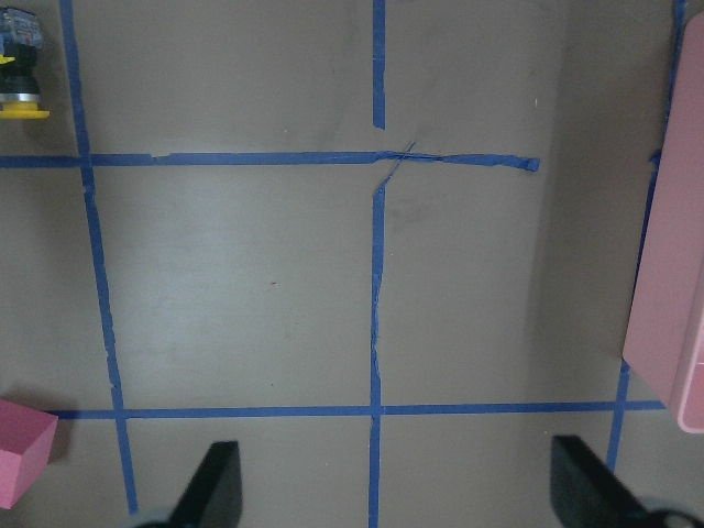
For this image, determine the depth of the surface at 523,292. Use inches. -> The depth is 18.1 in.
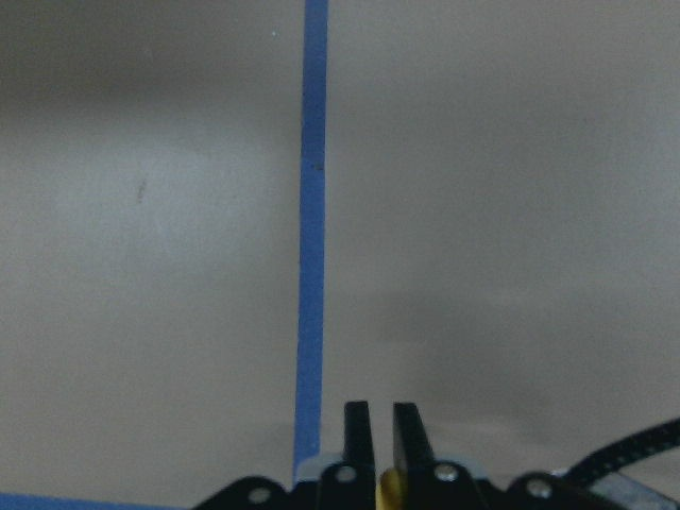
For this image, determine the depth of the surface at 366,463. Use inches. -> The depth is 4.8 in.
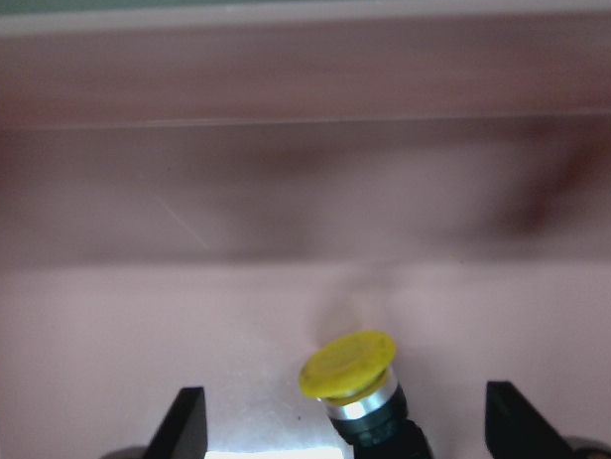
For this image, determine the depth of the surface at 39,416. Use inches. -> The depth is 8.0 in.
